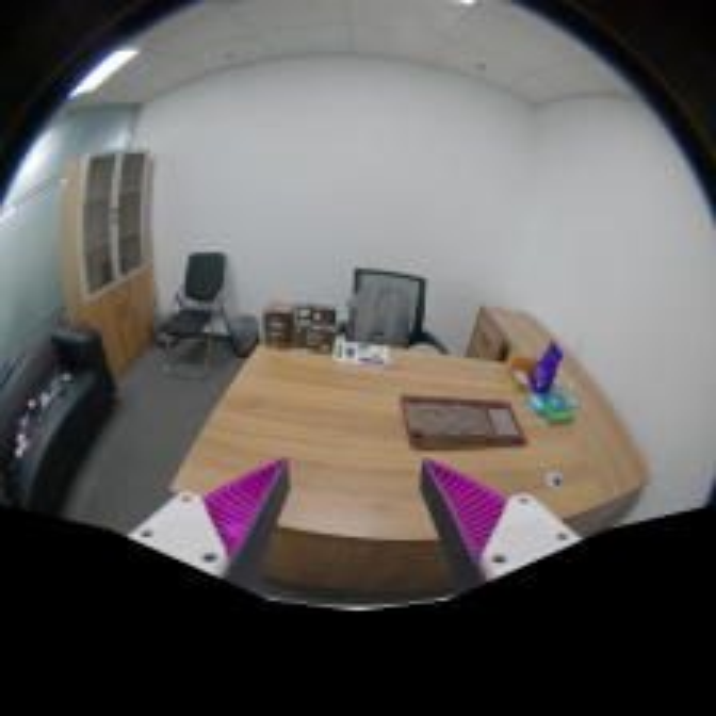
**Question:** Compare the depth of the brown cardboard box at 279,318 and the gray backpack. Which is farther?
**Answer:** The farther one is the gray backpack.

